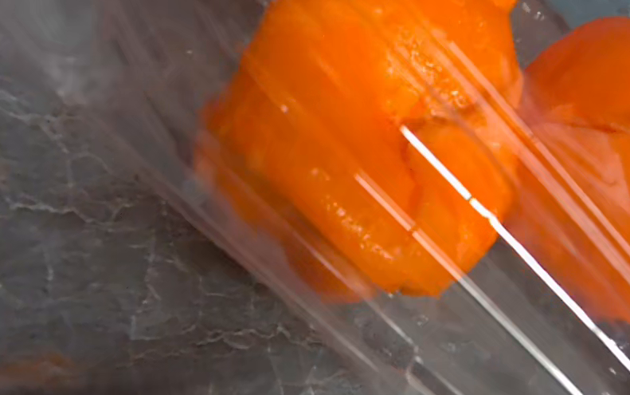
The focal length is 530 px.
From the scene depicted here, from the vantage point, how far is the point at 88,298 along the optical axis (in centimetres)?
12.5

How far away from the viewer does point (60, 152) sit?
12.9 centimetres

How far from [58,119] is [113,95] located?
0.044 feet

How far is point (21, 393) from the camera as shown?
0.376ft

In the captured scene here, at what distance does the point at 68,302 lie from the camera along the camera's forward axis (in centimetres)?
12.3

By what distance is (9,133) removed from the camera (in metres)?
0.12

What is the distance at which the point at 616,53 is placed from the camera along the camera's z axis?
125 millimetres

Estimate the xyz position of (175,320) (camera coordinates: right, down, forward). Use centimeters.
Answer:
(-3.3, 2.8, 13.3)

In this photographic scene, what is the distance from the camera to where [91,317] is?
0.12m

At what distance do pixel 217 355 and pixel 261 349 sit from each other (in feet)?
0.04

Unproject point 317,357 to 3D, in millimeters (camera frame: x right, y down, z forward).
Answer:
(1, 43, 150)

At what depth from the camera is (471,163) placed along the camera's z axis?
101 mm

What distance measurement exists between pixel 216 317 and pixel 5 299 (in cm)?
4.5

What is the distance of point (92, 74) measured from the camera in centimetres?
13.6

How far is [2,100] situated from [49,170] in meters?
0.02

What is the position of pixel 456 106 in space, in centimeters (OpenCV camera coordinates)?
(2.7, -1.6, 10.0)
